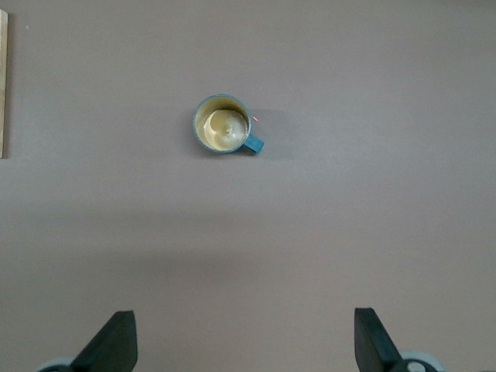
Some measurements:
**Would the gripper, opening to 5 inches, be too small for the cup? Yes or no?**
No.

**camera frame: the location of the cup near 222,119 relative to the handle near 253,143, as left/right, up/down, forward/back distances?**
2.1 inches left, then 1.6 inches up, then 0.6 inches forward.

